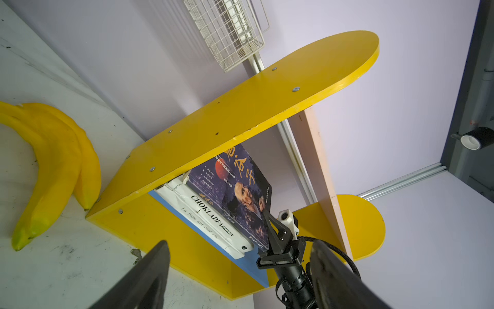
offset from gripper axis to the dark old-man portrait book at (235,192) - 1.4 centimetres to the left and 12.6 centimetres down
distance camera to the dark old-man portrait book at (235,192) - 33.1 centimetres
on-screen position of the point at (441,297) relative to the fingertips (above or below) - below
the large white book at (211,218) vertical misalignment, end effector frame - 16.7 centimetres down
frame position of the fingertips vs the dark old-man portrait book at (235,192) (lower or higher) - lower
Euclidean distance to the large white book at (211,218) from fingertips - 25.4 centimetres
